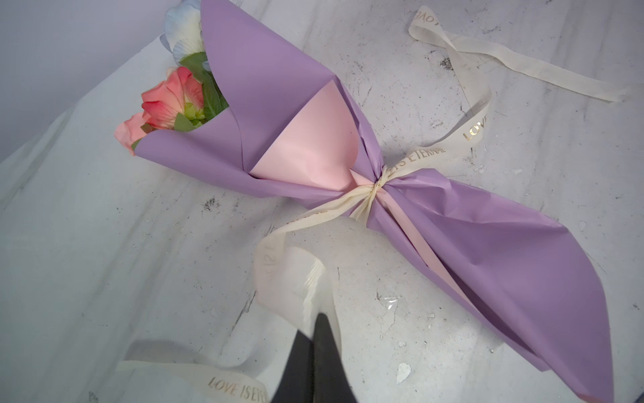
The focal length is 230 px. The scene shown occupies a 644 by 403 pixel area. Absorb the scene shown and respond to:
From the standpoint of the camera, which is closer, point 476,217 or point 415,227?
point 415,227

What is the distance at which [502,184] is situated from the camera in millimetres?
248

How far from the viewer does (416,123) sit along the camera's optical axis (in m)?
0.282

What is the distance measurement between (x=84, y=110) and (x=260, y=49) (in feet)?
1.212

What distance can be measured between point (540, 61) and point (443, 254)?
0.296 metres

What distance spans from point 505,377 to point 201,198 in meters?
0.372

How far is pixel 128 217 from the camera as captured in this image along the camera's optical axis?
31.2 centimetres

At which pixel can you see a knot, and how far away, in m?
(374, 186), 0.201 m

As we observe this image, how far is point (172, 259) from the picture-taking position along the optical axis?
0.287m

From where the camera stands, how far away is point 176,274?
0.281 meters

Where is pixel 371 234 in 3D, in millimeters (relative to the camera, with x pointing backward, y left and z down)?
(-256, -63, 38)

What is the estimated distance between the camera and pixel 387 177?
7.92 inches

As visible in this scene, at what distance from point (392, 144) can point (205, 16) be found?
0.238m

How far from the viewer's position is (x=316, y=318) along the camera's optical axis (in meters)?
0.089

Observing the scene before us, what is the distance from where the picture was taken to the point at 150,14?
1.254 feet

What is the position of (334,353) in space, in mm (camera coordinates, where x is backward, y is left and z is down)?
(-72, -6, 46)

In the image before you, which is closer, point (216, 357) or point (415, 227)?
point (415, 227)

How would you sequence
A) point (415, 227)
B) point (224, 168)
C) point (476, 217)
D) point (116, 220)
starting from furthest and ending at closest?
point (116, 220) → point (224, 168) → point (476, 217) → point (415, 227)

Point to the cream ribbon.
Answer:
(300, 279)
